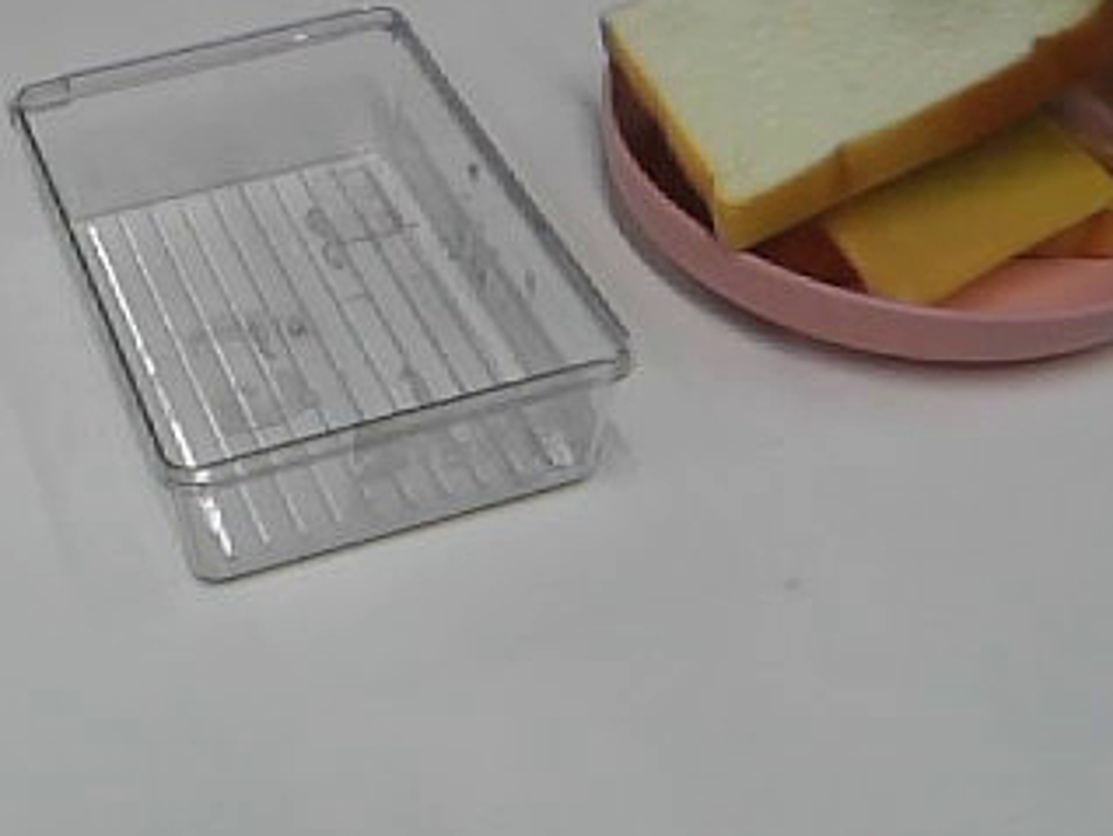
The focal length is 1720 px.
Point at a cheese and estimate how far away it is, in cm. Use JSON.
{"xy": [918, 239], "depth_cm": 52.9}
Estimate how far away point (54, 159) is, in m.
0.569
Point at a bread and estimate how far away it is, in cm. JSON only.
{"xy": [904, 29], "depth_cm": 54.1}
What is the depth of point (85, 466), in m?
0.508
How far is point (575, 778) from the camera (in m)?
0.429
